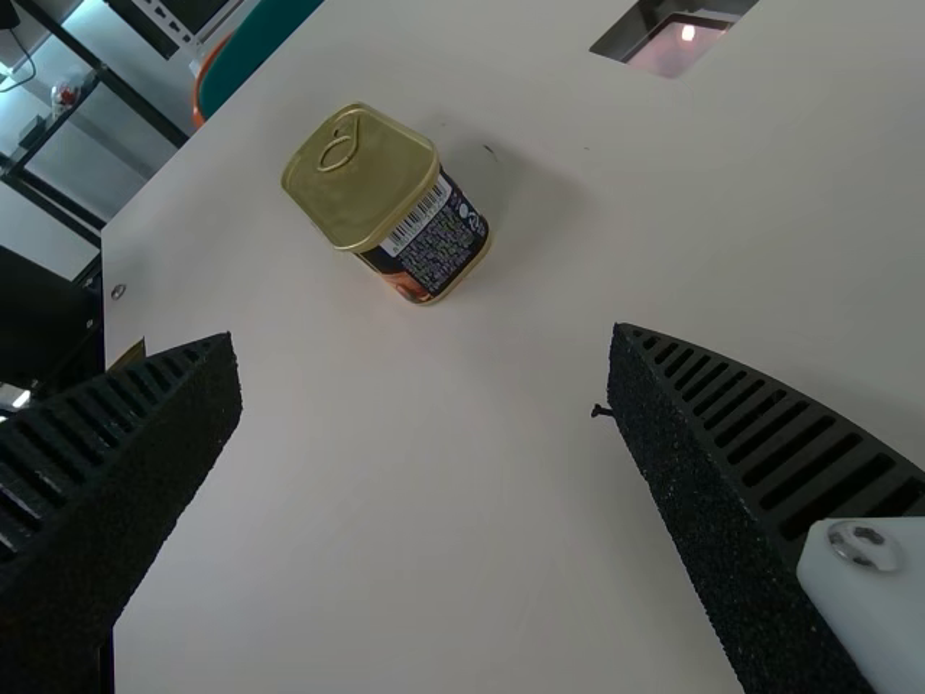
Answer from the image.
Question: Looking at the picture, what's the actual width of the can seen at (367, 180) in cm? A rough figure will do. Answer in a sentence.
Answer: The can seen at (367, 180) is approximately 5 cm in width.

Question: Tell me how far into the scene the can seen at (367, 180) sits, measured from the camera. Measure in cm. A rough figure will do. Answer in a sentence.
Answer: The range from the camera to the can seen at (367, 180) is 24 cm.

